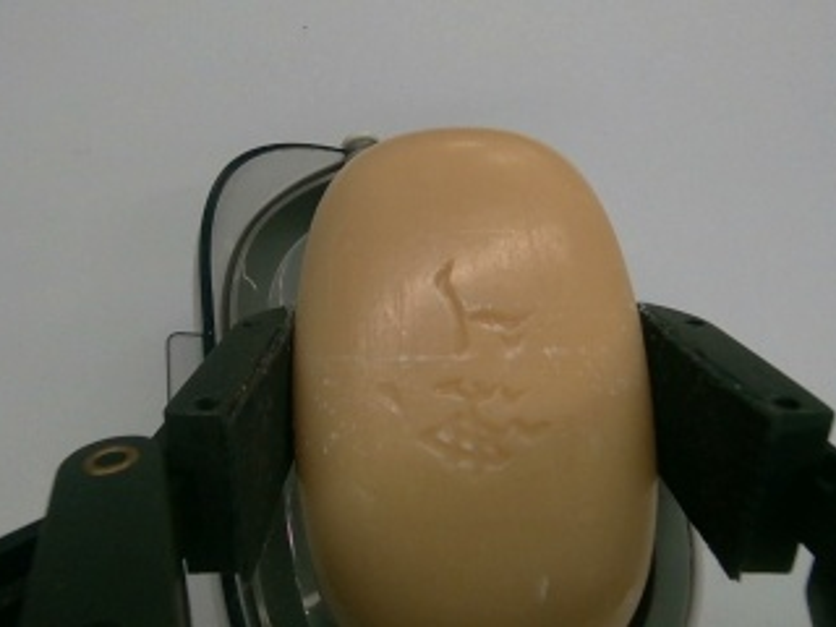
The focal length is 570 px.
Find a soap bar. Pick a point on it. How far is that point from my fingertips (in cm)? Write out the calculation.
Where the fingertips would meet: pixel (453, 351), depth ≈ 11.4 cm
Soap bar: pixel (471, 390), depth ≈ 7.7 cm
Ahead = object depth - fingertip depth = 7.7 - 11.4 = -3.7 cm
Right of the fingertips ≈ -0.1 cm
Down from the fingertips ≈ 0.3 cm
Distance = √(ahead² + right² + down²) = √((-3.7)² + (-0.1)² + 0.3²) = 3.7 cm
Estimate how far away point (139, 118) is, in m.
0.203
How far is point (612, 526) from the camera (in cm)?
7.6
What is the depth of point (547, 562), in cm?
7.3
